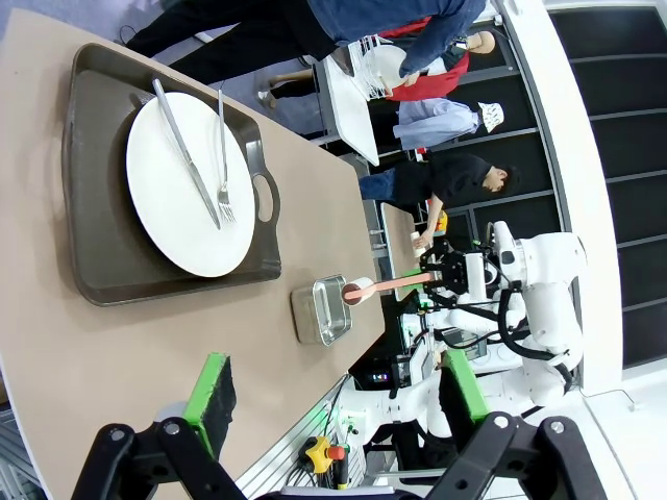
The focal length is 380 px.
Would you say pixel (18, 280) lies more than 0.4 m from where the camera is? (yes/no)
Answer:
no
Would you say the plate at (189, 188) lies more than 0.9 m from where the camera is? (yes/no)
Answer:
no
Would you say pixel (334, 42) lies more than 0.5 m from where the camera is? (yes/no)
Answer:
yes
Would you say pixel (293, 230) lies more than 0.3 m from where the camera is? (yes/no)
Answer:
yes
